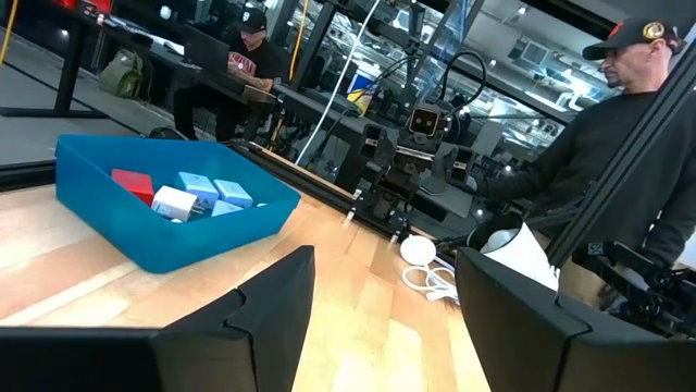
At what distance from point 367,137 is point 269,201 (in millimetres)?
199

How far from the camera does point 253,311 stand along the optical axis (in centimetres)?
6.5

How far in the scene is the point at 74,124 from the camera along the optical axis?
2.572m

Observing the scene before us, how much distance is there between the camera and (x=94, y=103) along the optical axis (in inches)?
121.48

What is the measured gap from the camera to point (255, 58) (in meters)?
2.864

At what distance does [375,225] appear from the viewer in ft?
2.530

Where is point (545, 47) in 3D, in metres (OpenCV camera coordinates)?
(1.984, -1.555, 3.561)

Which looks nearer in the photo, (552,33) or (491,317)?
(491,317)

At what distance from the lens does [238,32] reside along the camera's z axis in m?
2.760

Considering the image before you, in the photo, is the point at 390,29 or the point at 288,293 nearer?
the point at 288,293

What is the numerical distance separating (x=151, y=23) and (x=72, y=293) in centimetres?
415.9

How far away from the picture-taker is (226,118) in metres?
2.503

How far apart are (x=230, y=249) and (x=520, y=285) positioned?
1.363 ft

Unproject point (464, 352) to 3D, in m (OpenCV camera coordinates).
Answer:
(0.157, 0.210, 0.483)

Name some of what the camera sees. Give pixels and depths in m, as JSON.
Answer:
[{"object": "table", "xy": [348, 294], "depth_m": 0.483}]

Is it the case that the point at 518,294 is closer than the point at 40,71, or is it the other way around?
the point at 518,294

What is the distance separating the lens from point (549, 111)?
3.535 m

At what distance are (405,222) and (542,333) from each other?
28.44 inches
